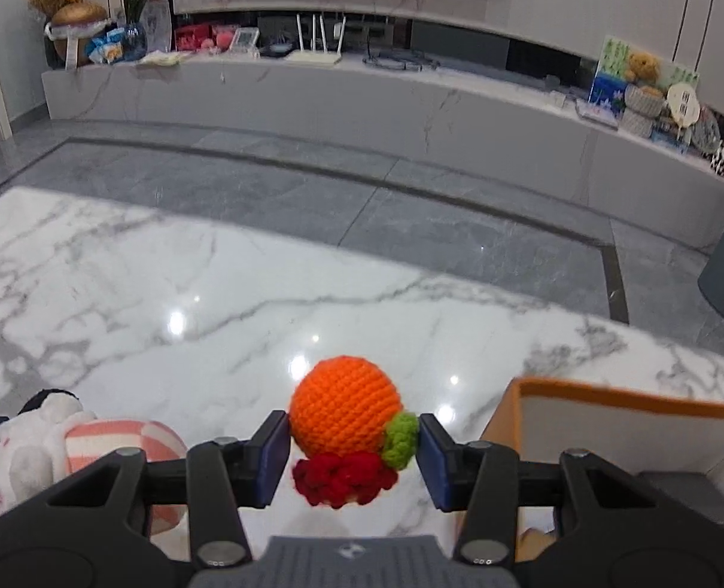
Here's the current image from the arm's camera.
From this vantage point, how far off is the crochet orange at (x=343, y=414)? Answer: about 11.6 cm
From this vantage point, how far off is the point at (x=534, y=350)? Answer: about 38.0 cm
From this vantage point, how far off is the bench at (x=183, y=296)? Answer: about 40.6 cm
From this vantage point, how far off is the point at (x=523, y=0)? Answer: about 125.2 cm
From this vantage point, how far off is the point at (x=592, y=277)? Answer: about 113.3 cm
